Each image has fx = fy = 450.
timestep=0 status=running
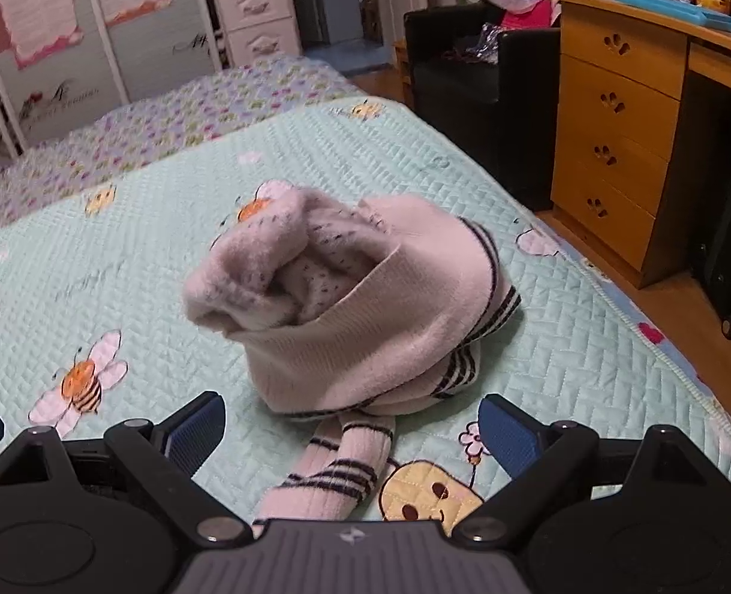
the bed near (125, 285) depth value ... 0.542 m
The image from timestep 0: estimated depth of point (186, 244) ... 0.588 m
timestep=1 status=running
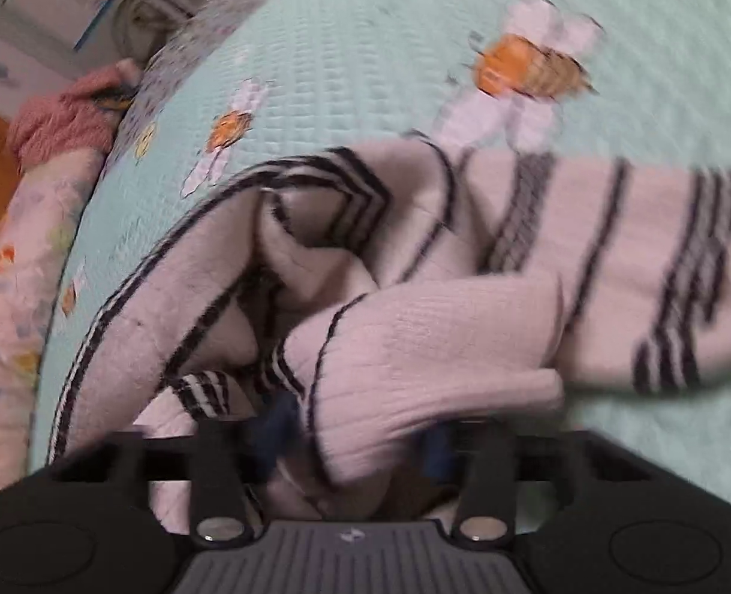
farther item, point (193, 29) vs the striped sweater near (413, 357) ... point (193, 29)
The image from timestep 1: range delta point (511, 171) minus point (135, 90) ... -1.124 m
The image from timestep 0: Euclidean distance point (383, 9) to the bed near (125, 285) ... 3.047 m
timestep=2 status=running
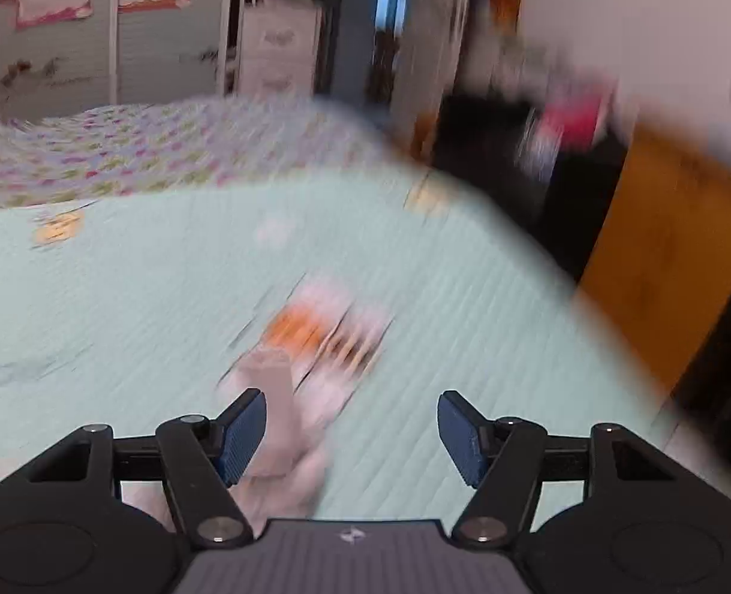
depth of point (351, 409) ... 0.338 m
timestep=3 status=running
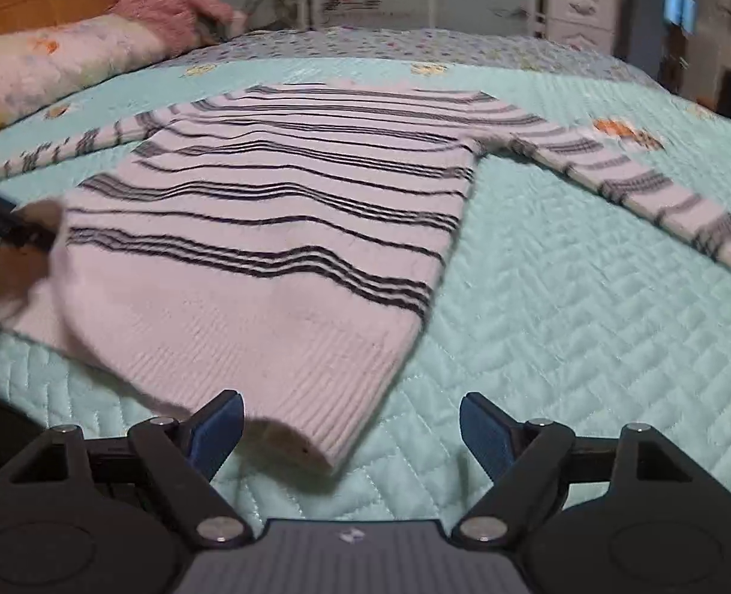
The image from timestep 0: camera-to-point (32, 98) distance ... 1.769 m
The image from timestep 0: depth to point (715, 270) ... 0.915 m
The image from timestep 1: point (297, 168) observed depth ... 0.171 m
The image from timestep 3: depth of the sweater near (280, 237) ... 0.253 m
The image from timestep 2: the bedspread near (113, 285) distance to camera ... 0.437 m
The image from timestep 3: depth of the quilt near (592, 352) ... 0.203 m
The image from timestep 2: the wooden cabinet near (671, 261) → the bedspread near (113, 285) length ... 1.074 m
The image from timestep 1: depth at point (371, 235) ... 0.185 m
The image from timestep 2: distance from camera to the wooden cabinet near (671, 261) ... 0.854 m
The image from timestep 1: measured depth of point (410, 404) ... 0.103 m
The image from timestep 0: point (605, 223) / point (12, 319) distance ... 1.386 m
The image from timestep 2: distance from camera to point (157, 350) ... 0.368 m
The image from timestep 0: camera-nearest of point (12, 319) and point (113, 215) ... point (12, 319)
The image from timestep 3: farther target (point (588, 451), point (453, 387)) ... point (453, 387)
